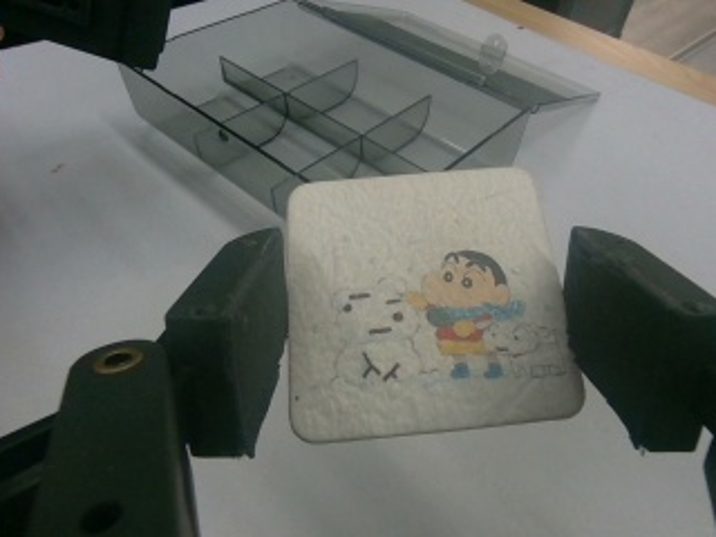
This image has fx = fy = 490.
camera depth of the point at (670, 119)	32 centimetres
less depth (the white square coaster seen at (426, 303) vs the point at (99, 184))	The white square coaster seen at (426, 303)
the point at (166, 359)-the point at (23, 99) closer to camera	The point at (166, 359)
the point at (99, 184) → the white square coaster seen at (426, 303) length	23 centimetres
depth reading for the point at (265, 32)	32 centimetres
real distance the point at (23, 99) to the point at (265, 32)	15 centimetres
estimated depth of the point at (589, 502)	16 centimetres
